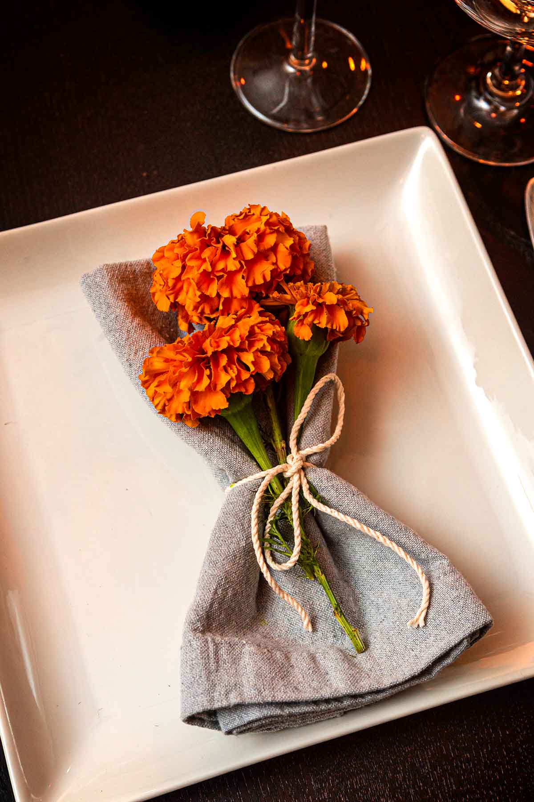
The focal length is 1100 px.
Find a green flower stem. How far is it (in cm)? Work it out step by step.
Pixel: (306, 547)
Opposite edges: (268, 388), (359, 653)
Size in the image = sqrt((359 - 268)^2 + (653 - 388)^2) = 280 px
Real size ≈ 12.5 cm
Distance = focal length * real size / size in the image = 1100 * 12.5 / 280 = 49.1 cm
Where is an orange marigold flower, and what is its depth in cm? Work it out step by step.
Pixel: (228, 264)
Opposite edges: (151, 292), (303, 235)
Size in the image = sqrt((303 - 151)^2 + (292 - 235)^2) = 162 px
Real size ≈ 7.1 cm
Distance = focal length * real size / size in the image = 1100 * 7.1 / 162 = 48.2 cm
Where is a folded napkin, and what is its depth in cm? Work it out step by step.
Pixel: (238, 599)
Opposite edges: (130, 262), (366, 703)
Size in the image = sqrt((366 - 130)^2 + (703 - 262)^2) = 500 px
Real size ≈ 22.1 cm
Distance = focal length * real size / size in the image = 1100 * 22.1 / 500 = 48.6 cm
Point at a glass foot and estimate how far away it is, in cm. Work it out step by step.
Pixel: (297, 83)
Opposite edges: (230, 72), (370, 82)
Size in the image = sqrt((370 - 230)^2 + (82 - 72)^2) = 140 px
Real size ≈ 8.1 cm
Distance = focal length * real size / size in the image = 1100 * 8.1 / 140 = 63.6 cm
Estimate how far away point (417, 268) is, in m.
0.573
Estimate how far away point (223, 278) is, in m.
0.475
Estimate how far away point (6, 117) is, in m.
0.625
